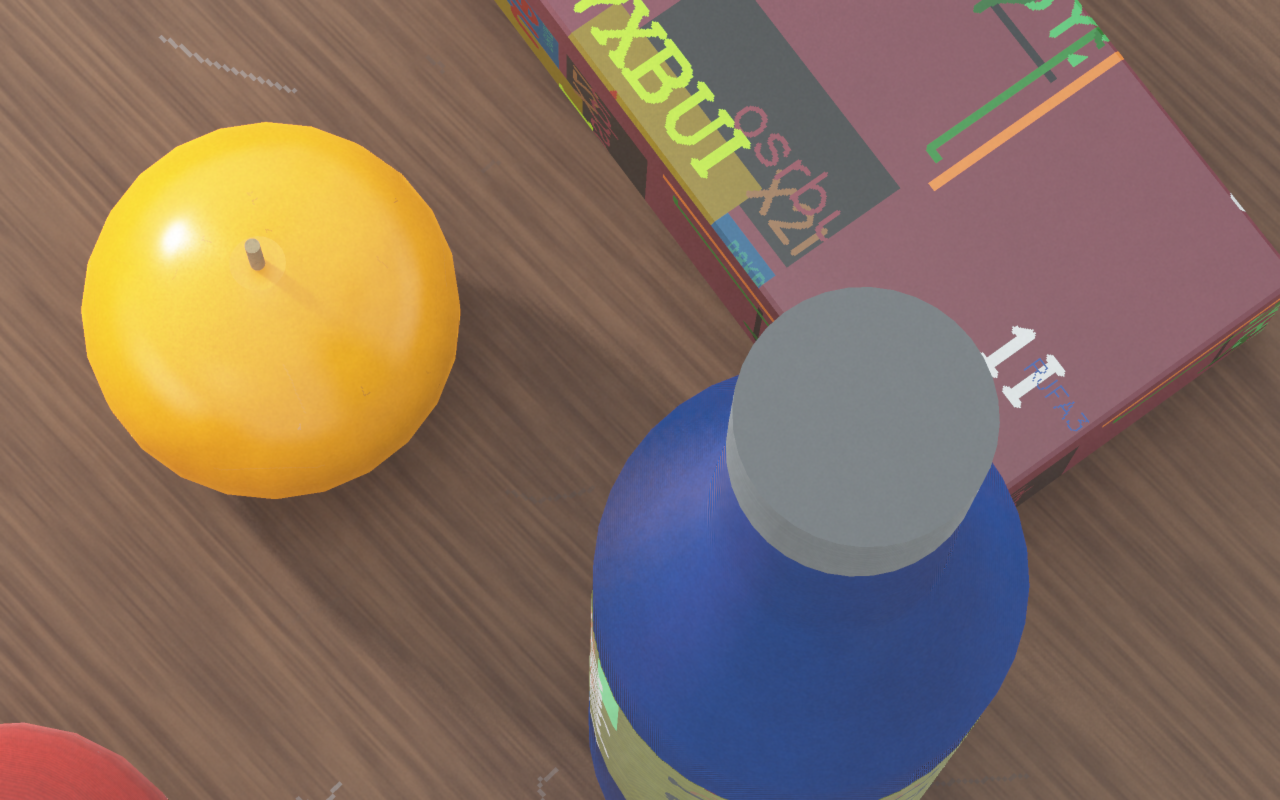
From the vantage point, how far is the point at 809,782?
479 millimetres

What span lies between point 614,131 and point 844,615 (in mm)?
213

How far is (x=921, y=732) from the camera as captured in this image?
18.69 inches

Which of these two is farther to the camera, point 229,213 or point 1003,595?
point 229,213

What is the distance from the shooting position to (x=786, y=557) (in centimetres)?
41.5

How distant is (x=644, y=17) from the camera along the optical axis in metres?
0.616

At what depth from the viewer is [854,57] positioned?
615 mm

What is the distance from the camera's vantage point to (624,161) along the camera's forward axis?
0.639 meters

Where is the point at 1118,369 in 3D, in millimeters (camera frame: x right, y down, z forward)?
(81, -5, 603)

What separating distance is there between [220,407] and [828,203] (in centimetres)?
11.0

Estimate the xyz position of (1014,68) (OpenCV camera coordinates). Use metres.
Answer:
(0.065, -0.057, 0.615)

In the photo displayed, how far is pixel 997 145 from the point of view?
0.612m

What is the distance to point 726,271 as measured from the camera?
0.620 m

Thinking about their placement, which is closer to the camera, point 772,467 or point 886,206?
point 772,467

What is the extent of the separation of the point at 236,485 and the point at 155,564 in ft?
0.126

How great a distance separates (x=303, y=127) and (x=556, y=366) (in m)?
0.068

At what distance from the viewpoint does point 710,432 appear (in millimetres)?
464

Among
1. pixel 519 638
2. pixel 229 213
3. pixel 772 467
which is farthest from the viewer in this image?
pixel 519 638

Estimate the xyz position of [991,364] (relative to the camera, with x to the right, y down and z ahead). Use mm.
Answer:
(60, -6, 603)

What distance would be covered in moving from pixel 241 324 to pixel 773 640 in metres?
0.158

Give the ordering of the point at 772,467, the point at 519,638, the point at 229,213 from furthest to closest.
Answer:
the point at 519,638, the point at 229,213, the point at 772,467

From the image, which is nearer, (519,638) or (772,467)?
(772,467)

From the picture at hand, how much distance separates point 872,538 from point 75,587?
26.4cm
